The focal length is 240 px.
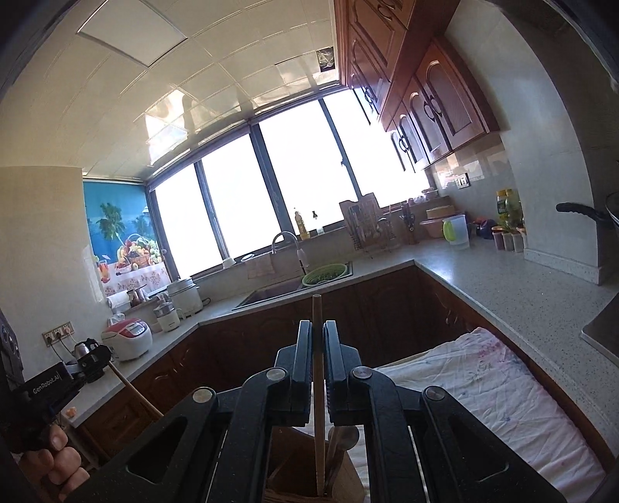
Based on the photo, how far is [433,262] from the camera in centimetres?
100.7

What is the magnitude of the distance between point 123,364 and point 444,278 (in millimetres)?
1666

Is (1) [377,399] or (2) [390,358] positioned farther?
(2) [390,358]

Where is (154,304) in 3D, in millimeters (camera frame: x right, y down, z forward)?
(-1314, 318, 1629)

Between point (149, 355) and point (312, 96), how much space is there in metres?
2.289

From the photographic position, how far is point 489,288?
1.847ft

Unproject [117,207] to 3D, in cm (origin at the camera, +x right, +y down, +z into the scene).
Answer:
(-181.5, -53.6, 159.2)

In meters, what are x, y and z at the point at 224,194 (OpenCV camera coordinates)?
(-0.831, -0.662, 2.037)

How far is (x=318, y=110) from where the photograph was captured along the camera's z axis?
178.2 centimetres

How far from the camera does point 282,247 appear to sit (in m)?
1.904

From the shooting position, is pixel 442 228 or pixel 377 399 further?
pixel 442 228

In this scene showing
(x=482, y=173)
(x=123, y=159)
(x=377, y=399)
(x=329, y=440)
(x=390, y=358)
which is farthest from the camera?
(x=123, y=159)

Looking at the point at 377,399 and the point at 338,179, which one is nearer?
the point at 377,399

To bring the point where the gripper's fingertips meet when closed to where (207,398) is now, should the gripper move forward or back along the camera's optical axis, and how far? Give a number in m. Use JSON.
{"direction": "back", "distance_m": 0.066}

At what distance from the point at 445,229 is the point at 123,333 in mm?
1730

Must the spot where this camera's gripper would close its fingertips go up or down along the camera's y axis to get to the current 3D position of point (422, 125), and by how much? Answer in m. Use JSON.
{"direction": "up", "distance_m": 0.768}

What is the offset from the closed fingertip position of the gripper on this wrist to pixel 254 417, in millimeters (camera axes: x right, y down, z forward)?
(-18, 7, -73)

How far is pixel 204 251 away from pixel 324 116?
5.491 ft

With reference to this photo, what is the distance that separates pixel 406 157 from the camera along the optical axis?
144.8cm

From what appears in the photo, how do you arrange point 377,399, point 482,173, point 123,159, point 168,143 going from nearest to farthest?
point 377,399, point 482,173, point 123,159, point 168,143

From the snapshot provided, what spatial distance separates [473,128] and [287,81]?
149.5cm

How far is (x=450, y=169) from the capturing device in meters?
1.396

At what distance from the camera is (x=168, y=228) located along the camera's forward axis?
215.5 cm

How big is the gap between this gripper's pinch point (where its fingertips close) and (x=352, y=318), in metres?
1.218

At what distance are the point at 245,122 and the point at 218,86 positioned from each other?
0.650 metres

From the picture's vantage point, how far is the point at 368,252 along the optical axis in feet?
5.329

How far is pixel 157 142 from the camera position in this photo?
5.023 feet
